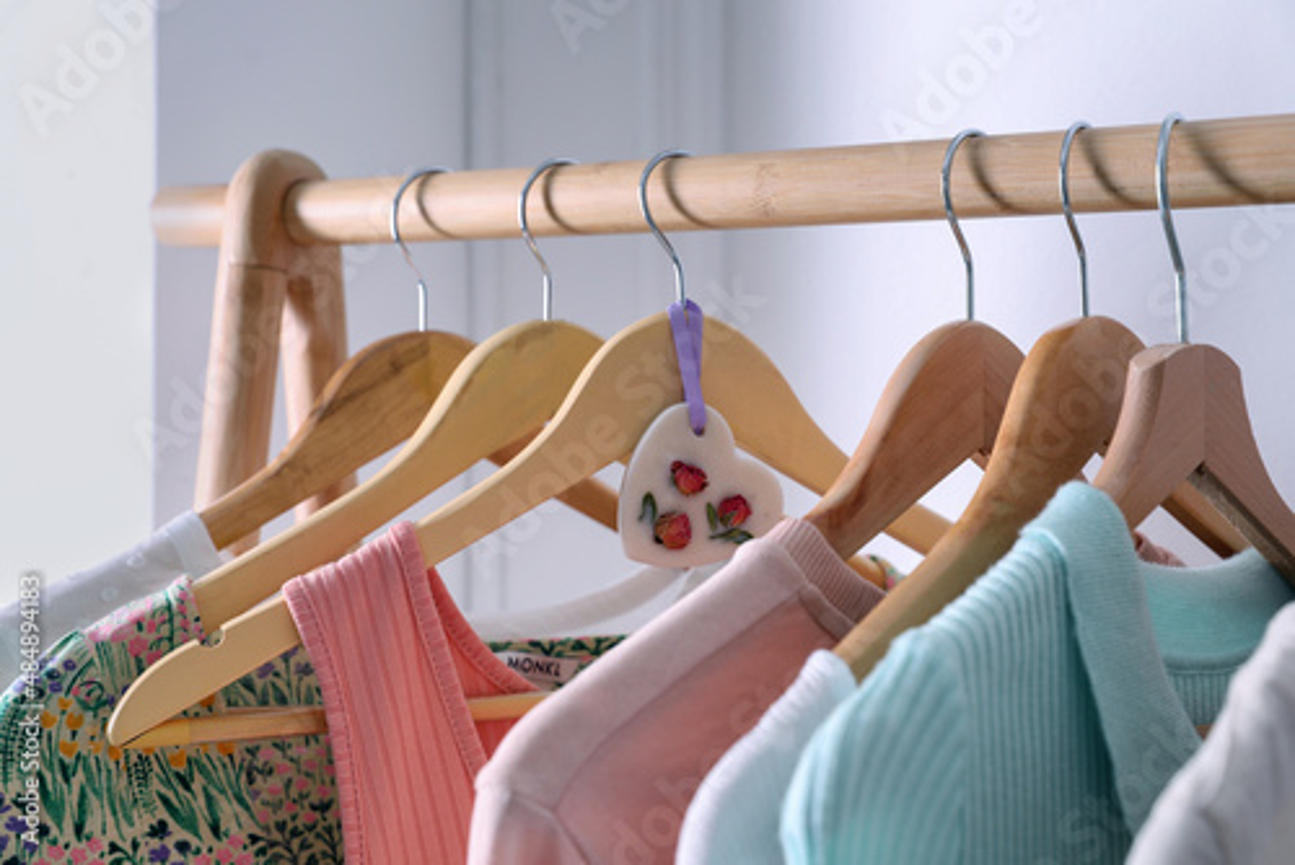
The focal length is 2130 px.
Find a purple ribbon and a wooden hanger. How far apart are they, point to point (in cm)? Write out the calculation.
Purple ribbon: at (690, 358), depth: about 81.6 cm
Wooden hanger: at (506, 493), depth: about 77.4 cm
Offset in the image plane: about 8.4 cm
Depth offset = 81.6 - 77.4 = 4.2 cm
Distance = sqrt(offset in the image plane^2 + depth offset^2) = sqrt(8.4^2 + 4.2^2) = 9.4 cm
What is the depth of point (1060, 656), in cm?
59.9
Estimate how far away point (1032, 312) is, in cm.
105.1
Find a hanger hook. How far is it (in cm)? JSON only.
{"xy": [1169, 218], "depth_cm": 71.3}
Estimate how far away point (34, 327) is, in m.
1.068
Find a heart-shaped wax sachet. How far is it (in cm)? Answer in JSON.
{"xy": [692, 493], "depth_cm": 82.8}
